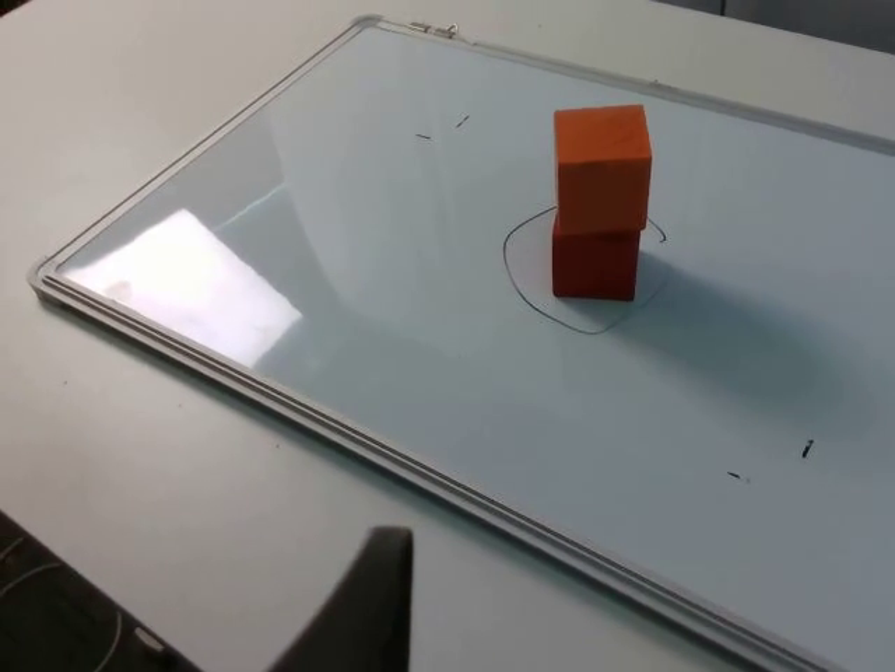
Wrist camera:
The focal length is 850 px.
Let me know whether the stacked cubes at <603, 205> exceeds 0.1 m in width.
no

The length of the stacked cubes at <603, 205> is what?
around 0.112 m

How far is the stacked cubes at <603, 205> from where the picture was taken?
around 0.470 m

